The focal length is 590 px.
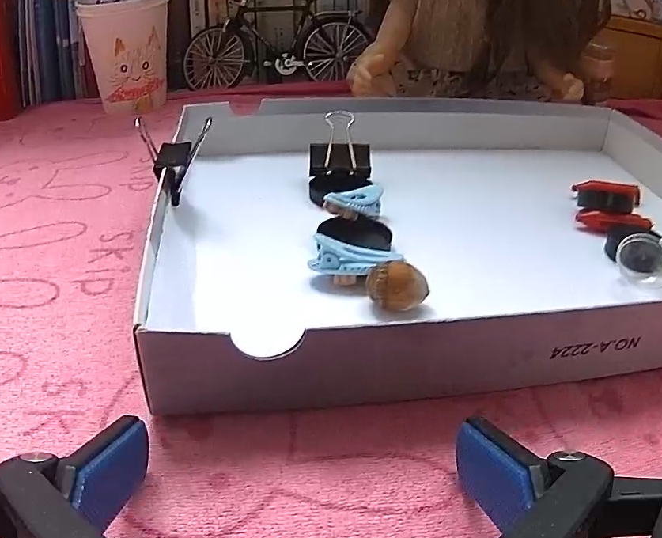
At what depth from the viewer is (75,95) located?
489 mm

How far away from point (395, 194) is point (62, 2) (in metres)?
0.353

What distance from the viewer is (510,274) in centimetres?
25.5

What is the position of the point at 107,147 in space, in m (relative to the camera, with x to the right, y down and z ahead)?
(-0.155, -0.086, 0.387)

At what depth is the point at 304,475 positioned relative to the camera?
162 mm

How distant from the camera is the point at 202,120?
1.134ft

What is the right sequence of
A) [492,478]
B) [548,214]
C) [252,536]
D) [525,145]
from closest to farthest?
[492,478]
[252,536]
[548,214]
[525,145]

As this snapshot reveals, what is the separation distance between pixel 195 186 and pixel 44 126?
21.4 centimetres

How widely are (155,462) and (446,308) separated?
127mm

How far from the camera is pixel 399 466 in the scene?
165 millimetres

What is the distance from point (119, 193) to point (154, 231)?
0.397 ft

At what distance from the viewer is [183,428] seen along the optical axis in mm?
175

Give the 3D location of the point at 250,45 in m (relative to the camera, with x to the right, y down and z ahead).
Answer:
(-0.069, -0.196, 0.489)

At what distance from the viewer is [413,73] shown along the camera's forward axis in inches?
17.76

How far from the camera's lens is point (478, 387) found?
185mm

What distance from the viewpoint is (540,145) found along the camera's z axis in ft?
1.275

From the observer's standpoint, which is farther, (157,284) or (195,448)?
(157,284)

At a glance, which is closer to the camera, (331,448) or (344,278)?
(331,448)

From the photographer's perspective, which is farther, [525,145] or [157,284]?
[525,145]

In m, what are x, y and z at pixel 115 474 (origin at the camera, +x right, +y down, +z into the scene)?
(-0.048, 0.046, 0.119)

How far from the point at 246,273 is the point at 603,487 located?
0.603ft

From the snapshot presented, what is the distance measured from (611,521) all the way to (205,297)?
6.92 inches

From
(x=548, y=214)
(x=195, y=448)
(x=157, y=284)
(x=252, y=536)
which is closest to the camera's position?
(x=252, y=536)
